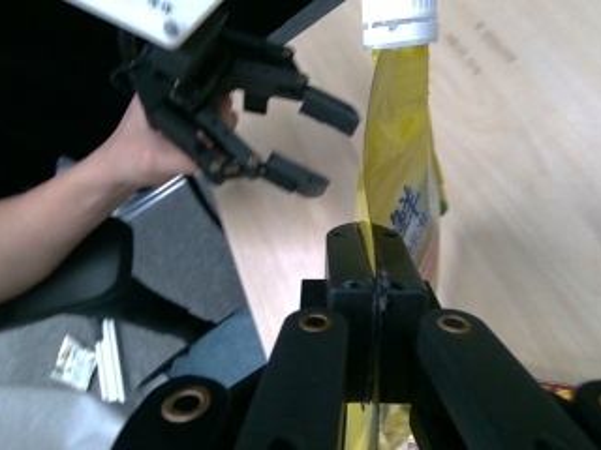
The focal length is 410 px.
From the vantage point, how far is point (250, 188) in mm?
396

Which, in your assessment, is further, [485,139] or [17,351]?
[17,351]

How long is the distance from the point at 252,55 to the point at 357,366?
242 mm

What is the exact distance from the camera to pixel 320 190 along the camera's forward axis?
0.252m

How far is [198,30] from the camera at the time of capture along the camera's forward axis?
0.246 meters

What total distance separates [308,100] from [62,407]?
36.9cm

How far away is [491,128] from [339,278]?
0.277 metres

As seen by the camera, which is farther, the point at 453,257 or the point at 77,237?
the point at 77,237

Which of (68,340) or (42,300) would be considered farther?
(68,340)

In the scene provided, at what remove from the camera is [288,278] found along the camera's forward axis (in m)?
0.350

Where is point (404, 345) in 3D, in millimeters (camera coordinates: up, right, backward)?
(-24, 20, -79)

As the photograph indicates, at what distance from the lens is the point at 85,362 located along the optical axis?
4.284 feet

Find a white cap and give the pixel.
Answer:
(400, 19)

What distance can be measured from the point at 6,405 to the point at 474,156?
18.03 inches

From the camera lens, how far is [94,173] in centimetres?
34.6

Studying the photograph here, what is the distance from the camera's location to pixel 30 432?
0.371 metres

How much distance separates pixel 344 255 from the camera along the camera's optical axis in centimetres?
9.4

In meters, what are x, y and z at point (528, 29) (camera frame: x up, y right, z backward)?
(0.157, 0.183, -0.316)
